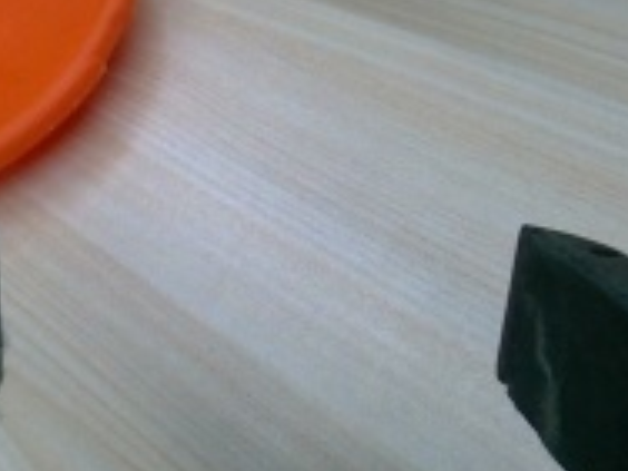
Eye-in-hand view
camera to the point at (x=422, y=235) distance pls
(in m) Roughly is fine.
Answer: 0.17 m
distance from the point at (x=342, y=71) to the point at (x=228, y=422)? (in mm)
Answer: 99 mm
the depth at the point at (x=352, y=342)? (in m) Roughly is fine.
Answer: 0.16 m
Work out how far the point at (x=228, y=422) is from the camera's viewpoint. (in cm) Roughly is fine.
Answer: 15 cm
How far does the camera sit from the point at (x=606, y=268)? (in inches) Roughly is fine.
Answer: 4 in
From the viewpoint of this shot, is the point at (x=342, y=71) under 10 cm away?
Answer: no
